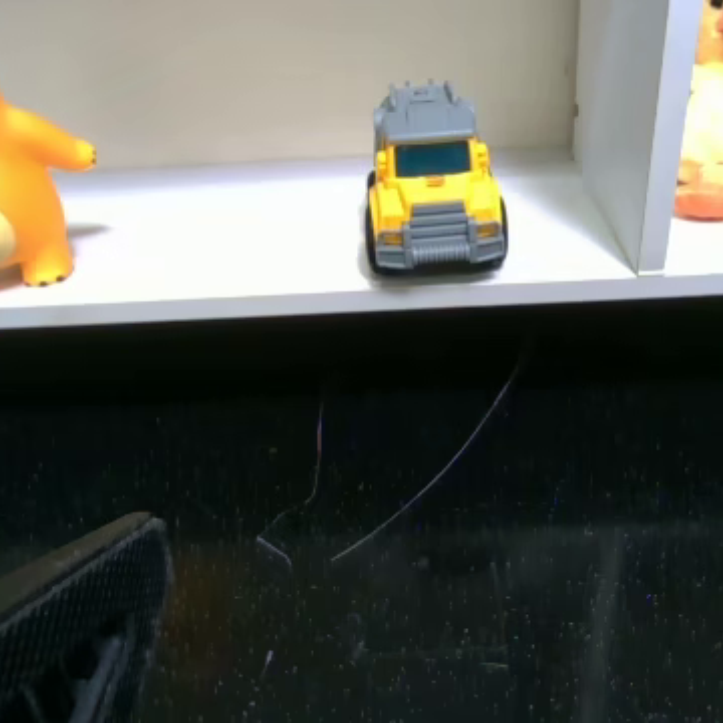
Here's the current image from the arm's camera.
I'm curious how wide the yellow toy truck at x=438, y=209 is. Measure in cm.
5.4 centimetres
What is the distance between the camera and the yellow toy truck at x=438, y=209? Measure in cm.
27.1 centimetres
